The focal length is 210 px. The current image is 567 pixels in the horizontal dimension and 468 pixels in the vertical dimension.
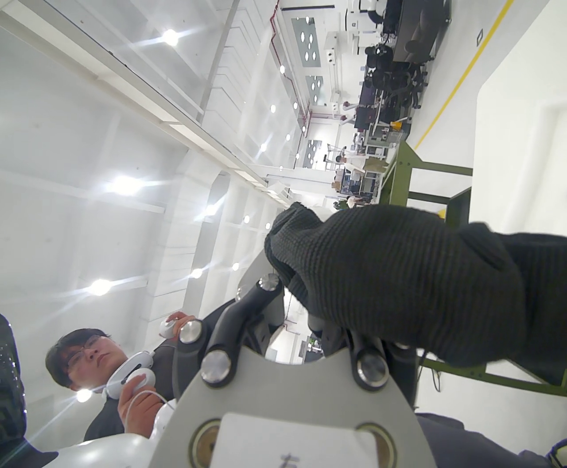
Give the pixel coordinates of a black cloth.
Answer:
(399, 284)

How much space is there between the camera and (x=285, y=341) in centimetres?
649.9

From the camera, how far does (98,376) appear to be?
640 mm

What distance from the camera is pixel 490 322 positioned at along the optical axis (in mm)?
71

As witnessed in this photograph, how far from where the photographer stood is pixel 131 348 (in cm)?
388.2

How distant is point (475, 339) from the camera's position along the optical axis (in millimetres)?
72
